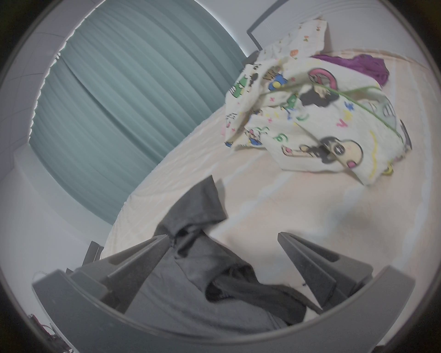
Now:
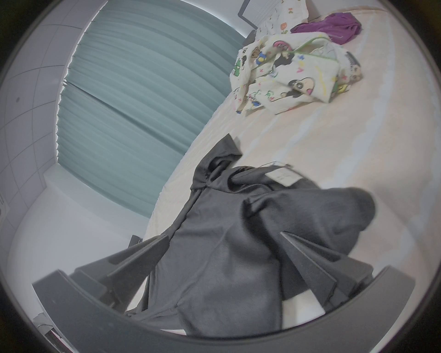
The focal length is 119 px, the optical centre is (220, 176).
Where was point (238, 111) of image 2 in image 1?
[228, 143]
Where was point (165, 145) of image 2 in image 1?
[139, 150]
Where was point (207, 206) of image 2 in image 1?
[172, 277]
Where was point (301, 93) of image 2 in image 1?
[335, 159]
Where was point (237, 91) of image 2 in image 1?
[233, 118]
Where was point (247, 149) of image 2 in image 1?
[236, 214]
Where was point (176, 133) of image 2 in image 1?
[153, 139]
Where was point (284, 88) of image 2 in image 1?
[308, 140]
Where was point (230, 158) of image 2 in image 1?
[208, 224]
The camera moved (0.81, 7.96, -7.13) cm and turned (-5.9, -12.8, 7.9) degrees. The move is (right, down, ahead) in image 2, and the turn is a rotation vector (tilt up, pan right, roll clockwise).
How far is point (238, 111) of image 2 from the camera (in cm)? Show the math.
Match in image 1: (228, 143)
Lens distortion: too large to triangulate
Estimated depth ~ 29.9 cm
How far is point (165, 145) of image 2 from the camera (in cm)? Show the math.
Match in image 1: (139, 150)
Lens distortion: too large to triangulate
Estimated depth ~ 147.4 cm
